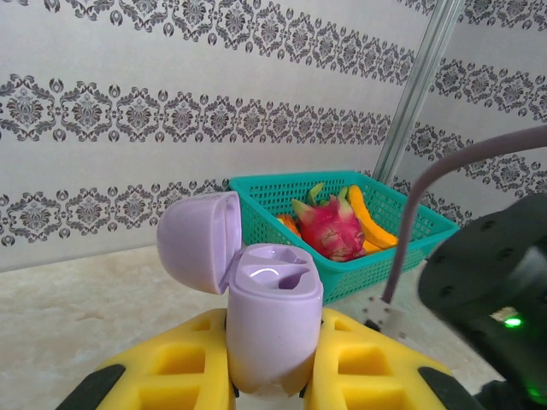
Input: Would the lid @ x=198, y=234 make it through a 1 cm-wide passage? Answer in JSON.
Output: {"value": false}
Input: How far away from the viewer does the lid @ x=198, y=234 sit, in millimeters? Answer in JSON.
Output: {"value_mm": 79}
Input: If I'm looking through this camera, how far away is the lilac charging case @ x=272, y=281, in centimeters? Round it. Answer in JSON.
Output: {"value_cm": 8}
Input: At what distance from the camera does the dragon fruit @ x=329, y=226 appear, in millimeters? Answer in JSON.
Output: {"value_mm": 527}
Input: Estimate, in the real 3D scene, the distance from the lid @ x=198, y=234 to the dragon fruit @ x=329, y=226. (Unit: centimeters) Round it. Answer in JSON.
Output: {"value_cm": 46}
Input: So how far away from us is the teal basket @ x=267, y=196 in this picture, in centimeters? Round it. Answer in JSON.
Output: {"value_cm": 61}
